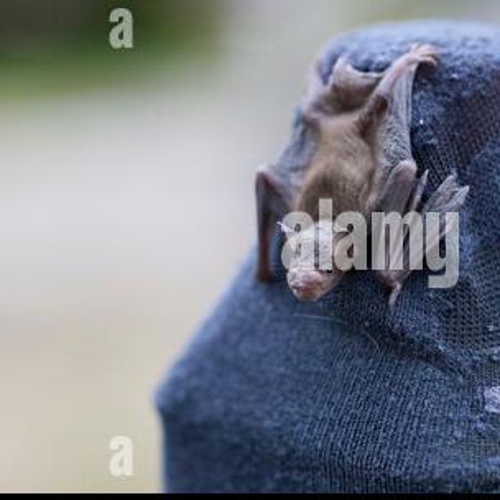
<question>What's the range from the camera to the bat @ (347, 166)?</question>
<answer>about 25.6 centimeters</answer>
